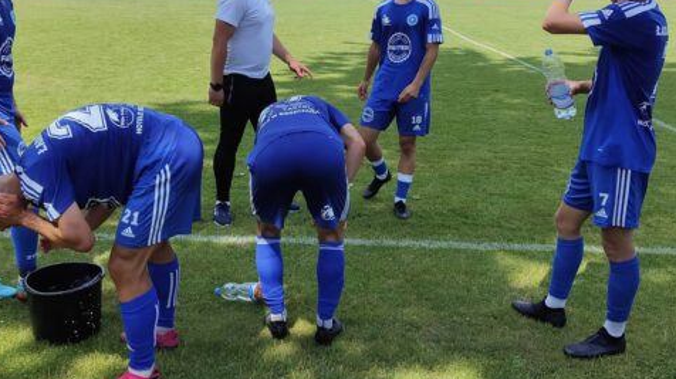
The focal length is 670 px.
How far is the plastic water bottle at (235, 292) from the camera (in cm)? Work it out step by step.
Opposite edges: (214, 292), (256, 292)
True size ≈ 26.4 cm
Apparent size = 256 − 214 = 42 px
Distance from the camera = focal length × true size ÷ apparent size = 670 × 26.4 ÷ 42 = 421.1 cm
